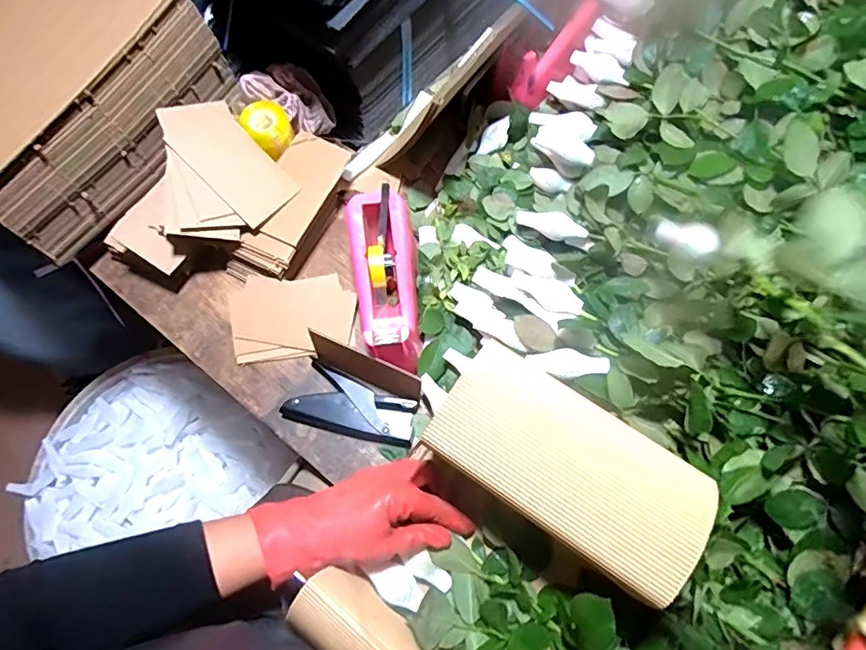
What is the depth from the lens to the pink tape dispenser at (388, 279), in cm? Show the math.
Edges: (387, 183), (411, 373)
Physical size across the line of sight ≈ 22.0 cm
Apparent size = √((411 - 387)² + (373 - 183)²) = 192 px
Focal length ≈ 500 px
Distance = focal length × physical size / apparent size = 500 × 22.0 / 192 = 57.3 cm
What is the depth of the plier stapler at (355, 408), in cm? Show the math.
Edges: (290, 397), (410, 447)
Physical size across the line of sight ≈ 14.9 cm
Apparent size = √((410 - 290)² + (447 - 397)²) = 130 px
Distance = focal length × physical size / apparent size = 500 × 14.9 / 130 = 57.3 cm
